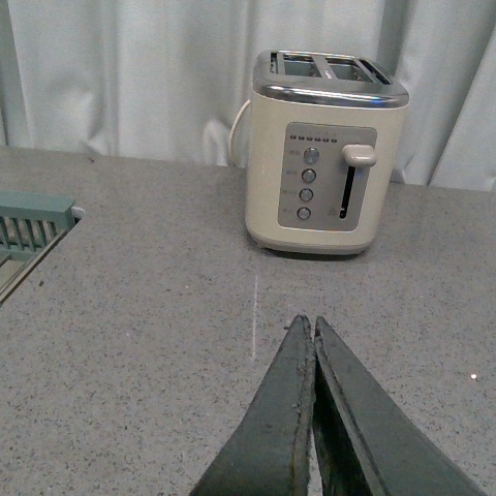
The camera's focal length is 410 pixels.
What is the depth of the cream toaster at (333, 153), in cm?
41.0
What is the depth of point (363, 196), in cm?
42.1
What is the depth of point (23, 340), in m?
0.347
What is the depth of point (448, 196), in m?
0.662
